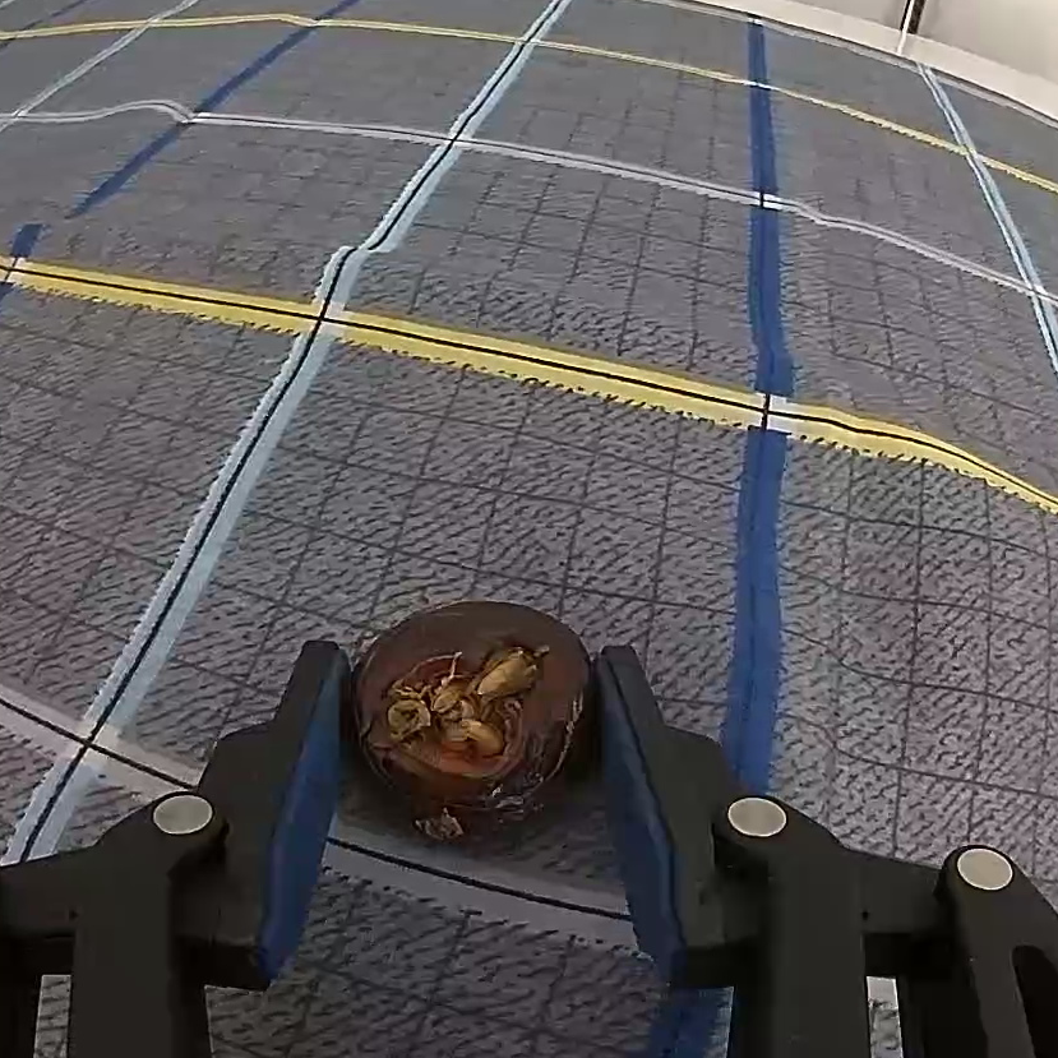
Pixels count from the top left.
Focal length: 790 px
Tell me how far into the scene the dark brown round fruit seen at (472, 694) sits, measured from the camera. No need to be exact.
Approximately 10 cm

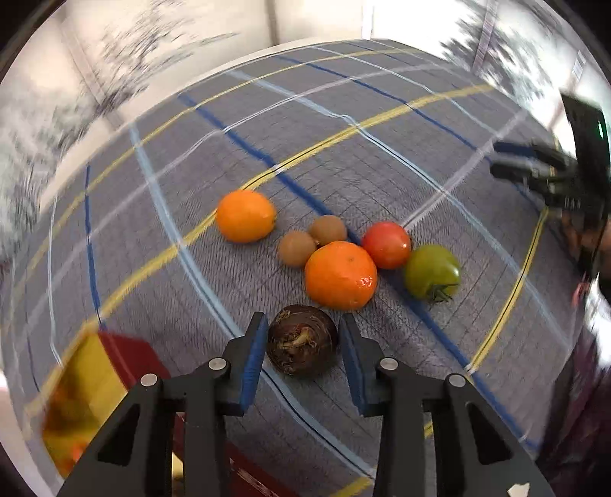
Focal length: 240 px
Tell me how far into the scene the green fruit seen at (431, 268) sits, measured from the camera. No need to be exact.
Approximately 12 cm

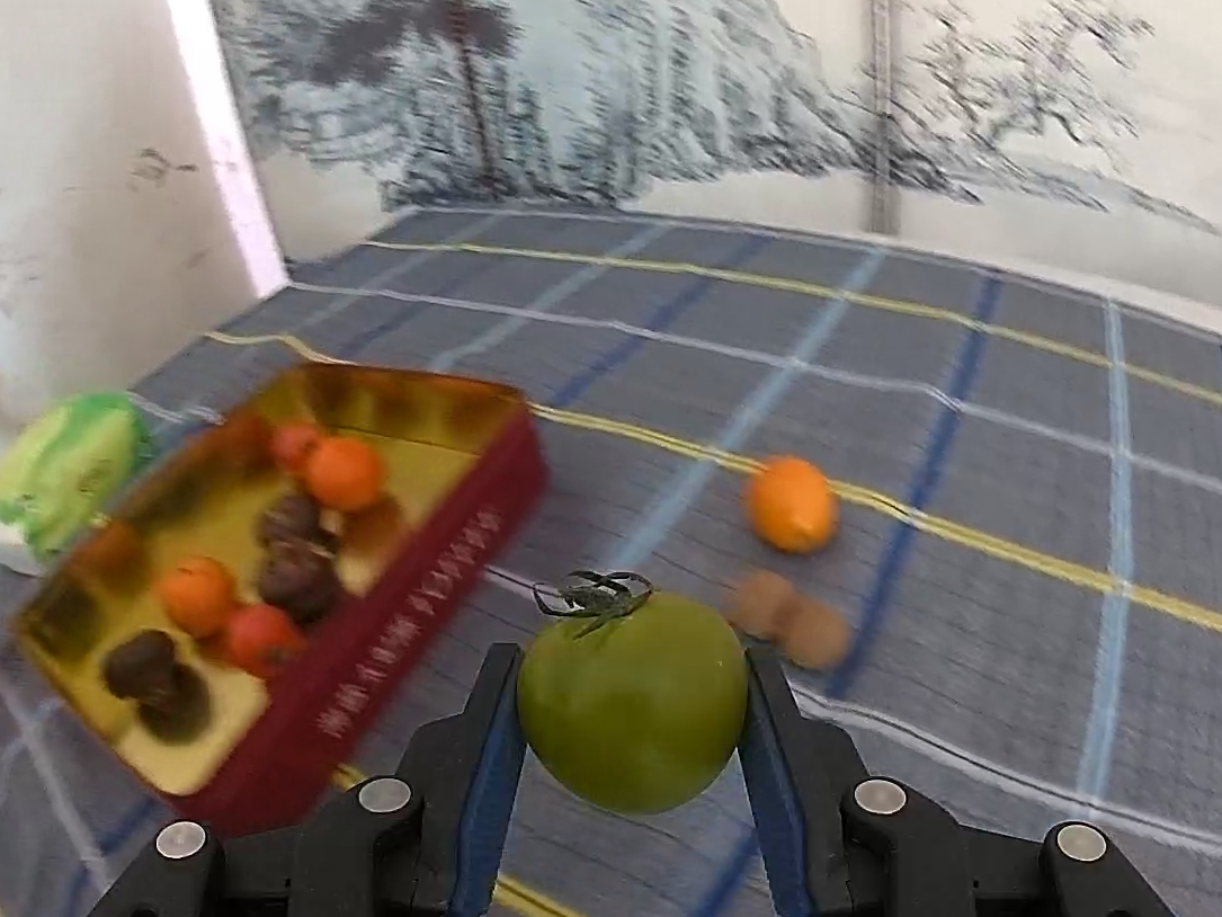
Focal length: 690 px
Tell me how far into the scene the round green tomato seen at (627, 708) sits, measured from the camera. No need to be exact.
Approximately 10 cm

